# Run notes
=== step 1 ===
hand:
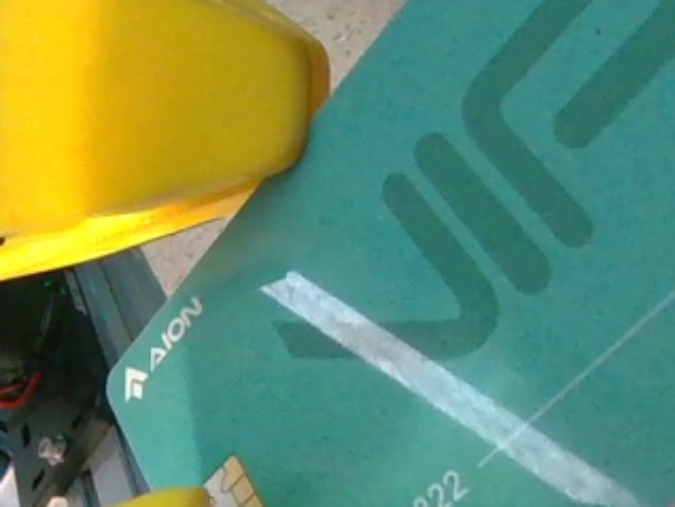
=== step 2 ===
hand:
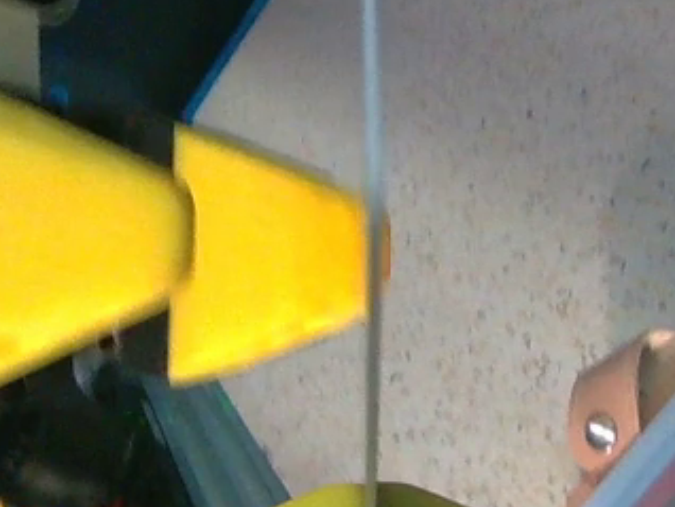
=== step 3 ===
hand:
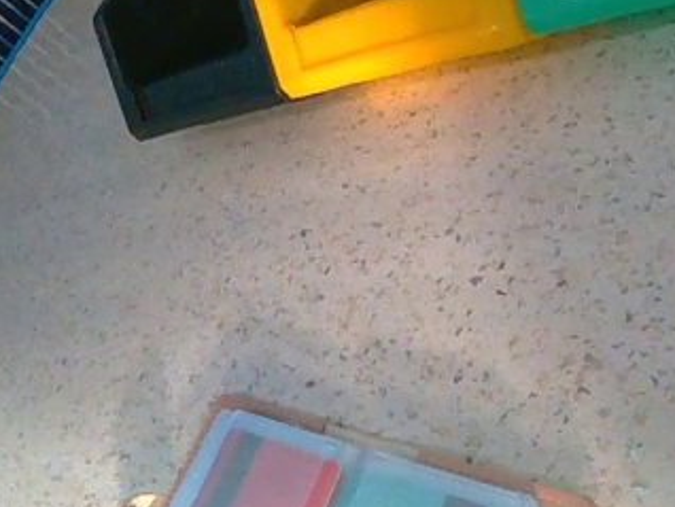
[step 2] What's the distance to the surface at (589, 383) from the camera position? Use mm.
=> approx. 242 mm
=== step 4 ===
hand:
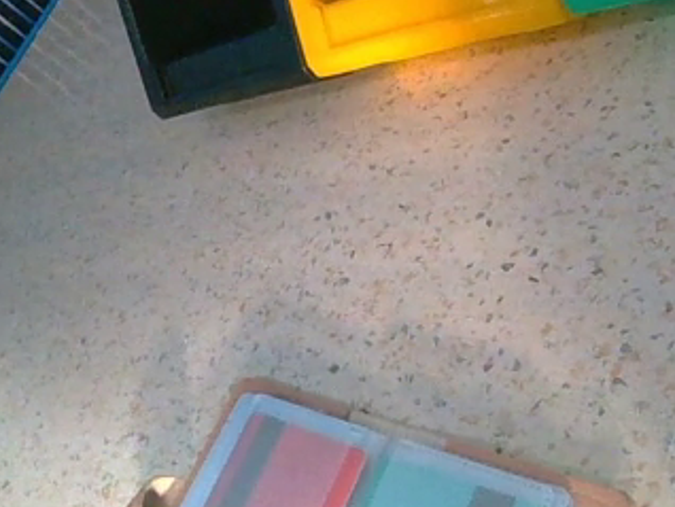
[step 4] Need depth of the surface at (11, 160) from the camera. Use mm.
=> approx. 644 mm
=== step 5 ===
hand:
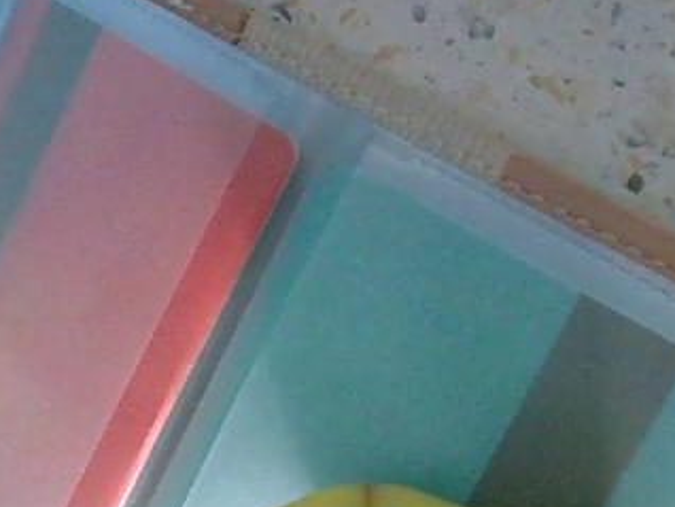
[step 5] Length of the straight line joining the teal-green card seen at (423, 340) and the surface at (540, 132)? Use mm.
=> approx. 29 mm
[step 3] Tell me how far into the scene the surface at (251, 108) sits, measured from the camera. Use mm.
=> approx. 383 mm
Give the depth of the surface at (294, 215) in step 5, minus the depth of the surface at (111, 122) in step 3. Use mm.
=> -452 mm
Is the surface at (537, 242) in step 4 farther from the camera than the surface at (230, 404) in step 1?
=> yes
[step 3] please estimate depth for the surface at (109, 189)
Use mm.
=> approx. 499 mm
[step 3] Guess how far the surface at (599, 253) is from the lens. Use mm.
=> approx. 247 mm
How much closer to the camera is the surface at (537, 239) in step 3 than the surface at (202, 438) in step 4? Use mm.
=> 53 mm
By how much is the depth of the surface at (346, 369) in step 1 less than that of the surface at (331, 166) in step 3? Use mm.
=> 274 mm
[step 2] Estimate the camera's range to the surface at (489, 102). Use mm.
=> approx. 377 mm
